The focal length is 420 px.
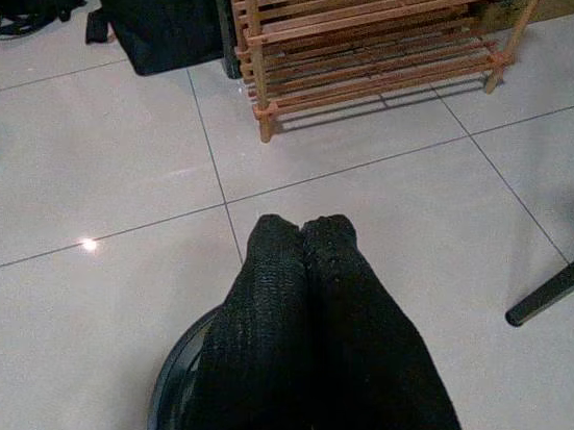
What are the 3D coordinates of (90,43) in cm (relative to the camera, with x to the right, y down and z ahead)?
(-54.3, -47.4, 111.3)

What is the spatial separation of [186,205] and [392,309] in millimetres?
798

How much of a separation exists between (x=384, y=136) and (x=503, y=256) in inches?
13.04

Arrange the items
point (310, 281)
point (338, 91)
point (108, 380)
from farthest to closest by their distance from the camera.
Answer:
point (338, 91)
point (108, 380)
point (310, 281)

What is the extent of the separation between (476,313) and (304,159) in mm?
428

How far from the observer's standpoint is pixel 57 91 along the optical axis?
1.022m

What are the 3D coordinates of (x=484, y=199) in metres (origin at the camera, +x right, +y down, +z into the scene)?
(0.378, -0.030, 0.815)

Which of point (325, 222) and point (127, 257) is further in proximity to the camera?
point (127, 257)

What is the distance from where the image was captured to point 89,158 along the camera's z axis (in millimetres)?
905

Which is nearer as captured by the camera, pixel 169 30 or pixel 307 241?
pixel 307 241

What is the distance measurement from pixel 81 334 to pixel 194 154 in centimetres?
41.5

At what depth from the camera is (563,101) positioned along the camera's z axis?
0.931m

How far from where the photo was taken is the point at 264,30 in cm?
69.4

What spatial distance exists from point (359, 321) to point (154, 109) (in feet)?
3.276

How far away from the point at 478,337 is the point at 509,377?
0.067 metres

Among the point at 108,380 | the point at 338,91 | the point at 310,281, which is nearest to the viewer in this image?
the point at 310,281

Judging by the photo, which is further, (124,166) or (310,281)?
(124,166)

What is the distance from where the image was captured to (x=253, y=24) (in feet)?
2.205

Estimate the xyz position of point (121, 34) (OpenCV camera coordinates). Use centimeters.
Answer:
(-39.7, -43.2, 97.0)

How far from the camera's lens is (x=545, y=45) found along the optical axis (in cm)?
102.1

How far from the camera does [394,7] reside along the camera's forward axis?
716 millimetres

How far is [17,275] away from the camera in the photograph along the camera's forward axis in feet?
2.525

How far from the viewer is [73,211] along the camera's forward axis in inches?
32.96
